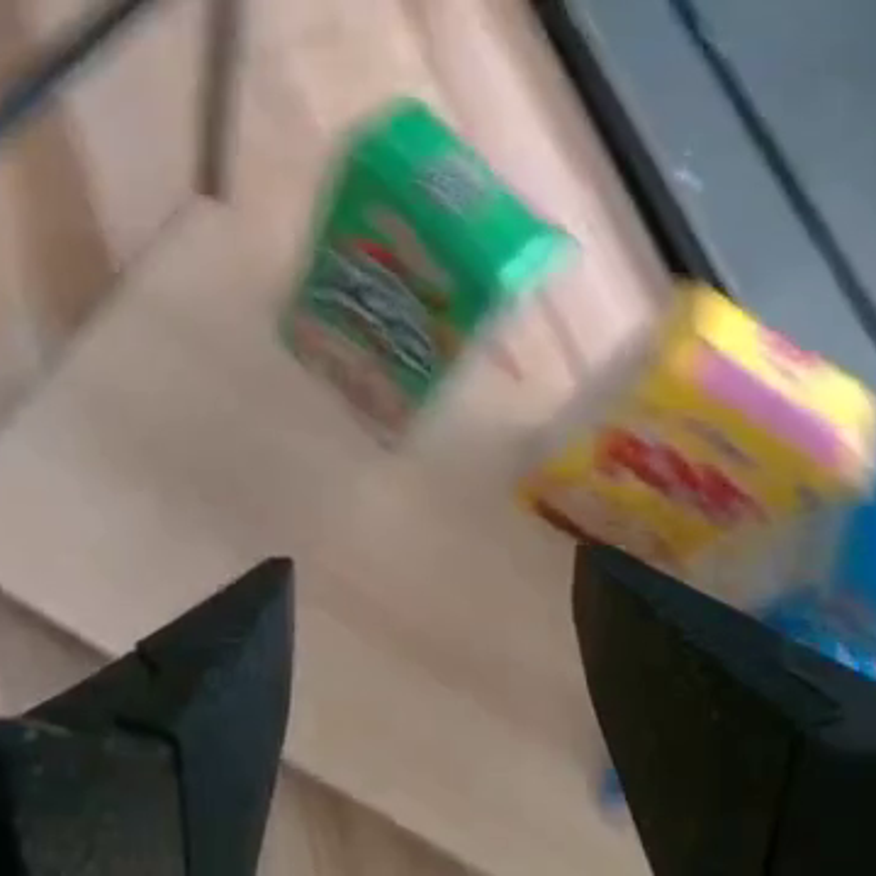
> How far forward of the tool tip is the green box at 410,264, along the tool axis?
About 6.6 in
